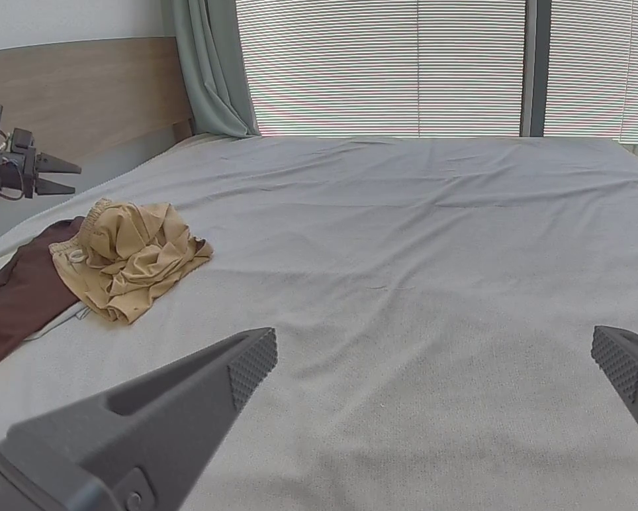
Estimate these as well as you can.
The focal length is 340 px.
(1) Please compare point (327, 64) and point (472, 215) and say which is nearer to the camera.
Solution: Between point (327, 64) and point (472, 215), the one that comes first in depth is point (472, 215).
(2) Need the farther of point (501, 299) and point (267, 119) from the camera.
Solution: In this photo, of point (501, 299) and point (267, 119), the more distant one is point (267, 119).
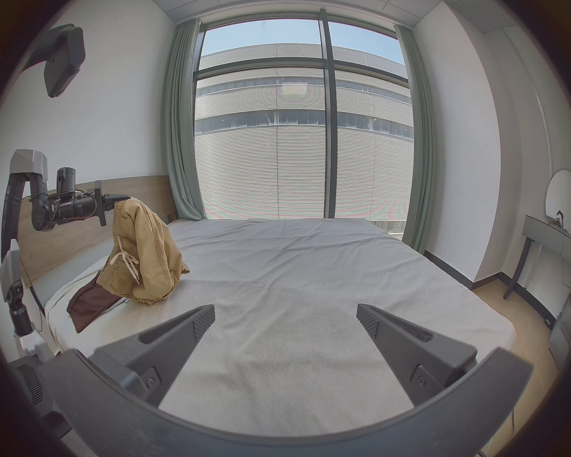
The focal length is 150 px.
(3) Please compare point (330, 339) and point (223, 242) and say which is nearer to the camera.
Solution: Between point (330, 339) and point (223, 242), the one that comes first in depth is point (330, 339).
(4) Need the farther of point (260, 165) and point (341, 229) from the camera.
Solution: In this photo, of point (260, 165) and point (341, 229), the more distant one is point (260, 165).
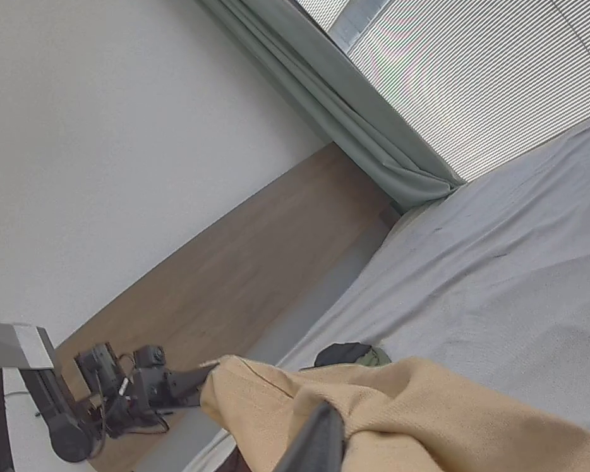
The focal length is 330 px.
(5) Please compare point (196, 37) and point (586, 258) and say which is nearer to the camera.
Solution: Between point (196, 37) and point (586, 258), the one that comes first in depth is point (586, 258).
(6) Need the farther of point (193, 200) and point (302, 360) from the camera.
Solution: In this photo, of point (193, 200) and point (302, 360), the more distant one is point (193, 200).
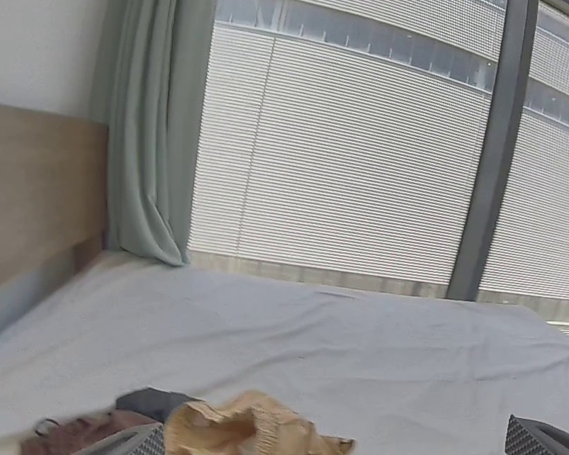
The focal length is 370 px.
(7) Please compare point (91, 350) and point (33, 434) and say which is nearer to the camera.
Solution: Between point (91, 350) and point (33, 434), the one that comes first in depth is point (33, 434).
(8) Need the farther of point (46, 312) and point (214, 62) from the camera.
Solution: In this photo, of point (46, 312) and point (214, 62), the more distant one is point (214, 62).
